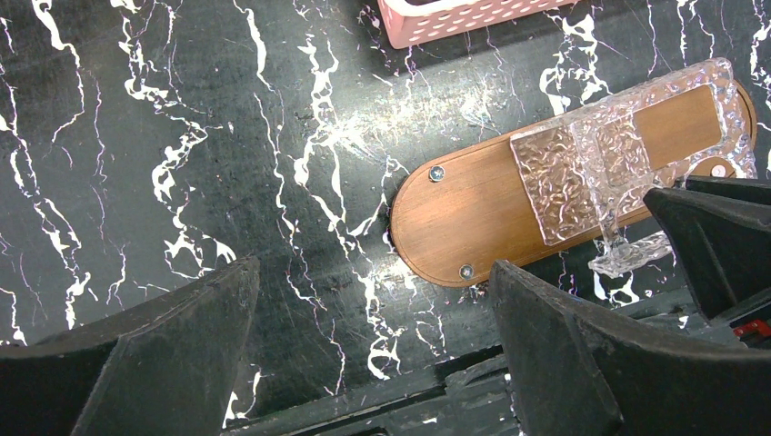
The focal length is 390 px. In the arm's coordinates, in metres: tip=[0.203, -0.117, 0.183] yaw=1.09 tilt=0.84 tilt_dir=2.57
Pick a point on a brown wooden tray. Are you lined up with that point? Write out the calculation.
Brown wooden tray: at (464, 222)
Spot straight below the gripper: (354, 235)
Gap right in the image: about 0.082 m
Gap up in the image: about 0.011 m
Image right, in the arm's axes = (cos(yaw), sin(yaw)) = (cos(1.09), sin(1.09)) = (0.462, 0.887)
Image up, in the arm's axes = (-sin(yaw), cos(yaw)) = (-0.887, 0.462)
Move = gap right * image right + gap up * image up = 0.082 * (0.462, 0.887) + 0.011 * (-0.887, 0.462) = (0.028, 0.078) m
Target = tip + move = (0.203, -0.117) + (0.028, 0.078) = (0.231, -0.039) m
Distance to move = sqrt(0.028^2 + 0.078^2) = 0.083 m
Lined up (within 0.02 m)? 0.083 >= 0.02, so no
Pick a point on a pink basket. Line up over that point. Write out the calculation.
Pink basket: at (437, 22)
Spot straight below the gripper: (354, 235)
Gap right in the image: about 0.055 m
Gap up in the image: about 0.147 m
Image right, in the arm's axes = (cos(yaw), sin(yaw)) = (cos(1.09), sin(1.09)) = (0.462, 0.887)
Image up, in the arm's axes = (-sin(yaw), cos(yaw)) = (-0.887, 0.462)
Move = gap right * image right + gap up * image up = 0.055 * (0.462, 0.887) + 0.147 * (-0.887, 0.462) = (-0.105, 0.117) m
Target = tip + move = (0.203, -0.117) + (-0.105, 0.117) = (0.098, 0.000) m
Distance to move = sqrt((-0.105)^2 + 0.117^2) = 0.157 m
Lined up before the move (within 0.02 m)? 0.157 >= 0.02, so no
